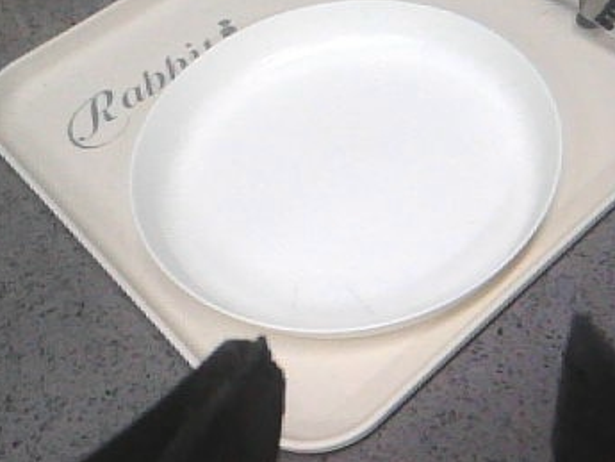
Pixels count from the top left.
What sign is the fork at x=605, y=8's horizontal offset from centre if rightward counts as positive, negative or positive?
Answer: Positive
To centre the fork at x=605, y=8 in view, should the wrist camera pan right or left?
Answer: Right
Stitching this image onto the right end of a panorama, would the tray at x=63, y=111 sit nearer the stitch line than the far edge?
Answer: Yes
